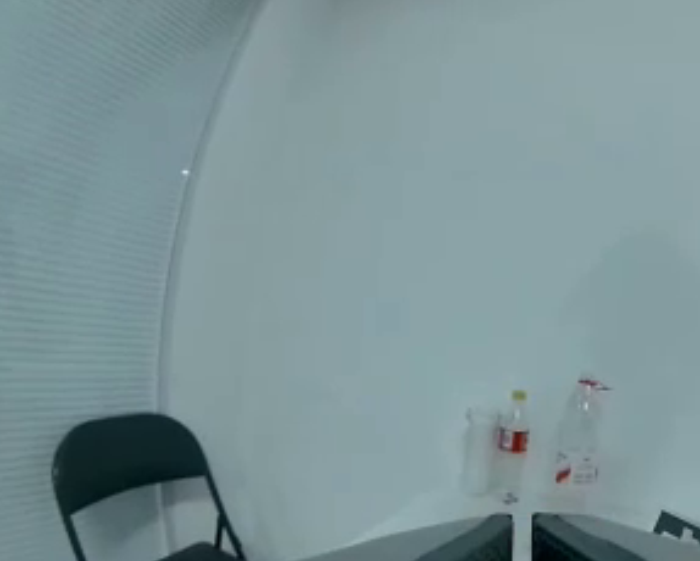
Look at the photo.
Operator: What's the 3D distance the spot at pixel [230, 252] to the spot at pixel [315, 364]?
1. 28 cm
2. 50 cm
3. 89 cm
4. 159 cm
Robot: 2
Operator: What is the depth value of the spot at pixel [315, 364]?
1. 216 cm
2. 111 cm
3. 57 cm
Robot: 2
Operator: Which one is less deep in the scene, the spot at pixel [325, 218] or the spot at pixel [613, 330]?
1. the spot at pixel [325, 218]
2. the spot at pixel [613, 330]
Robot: 2
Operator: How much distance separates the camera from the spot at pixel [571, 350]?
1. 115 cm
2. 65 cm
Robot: 2
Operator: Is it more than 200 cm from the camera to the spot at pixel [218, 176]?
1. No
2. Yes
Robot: 1
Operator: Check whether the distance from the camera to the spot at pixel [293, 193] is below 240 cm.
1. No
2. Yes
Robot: 2
